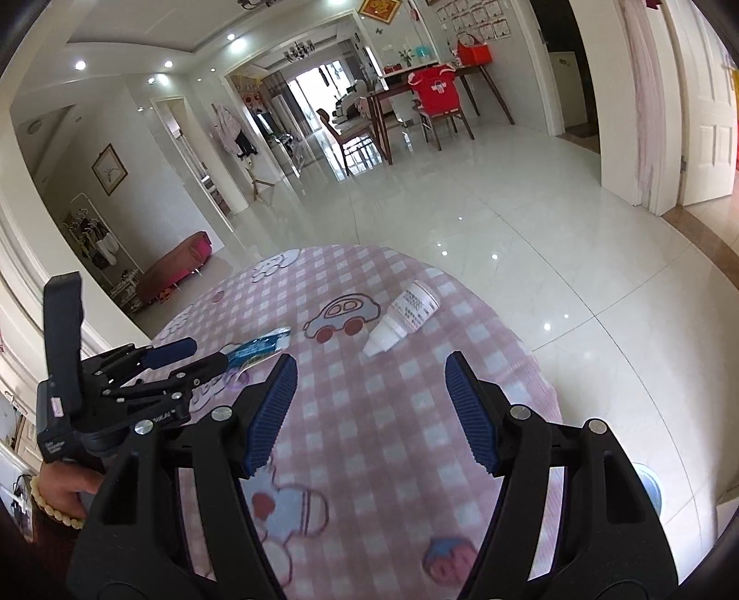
Operator: The small white dropper bottle near (x=407, y=319): how long, in centimeters? Tell me briefly.
Robot: Around 5.9 cm, longest side.
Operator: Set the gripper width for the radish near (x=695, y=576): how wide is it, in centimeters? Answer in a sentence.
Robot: I don't see the radish anywhere in the frame.
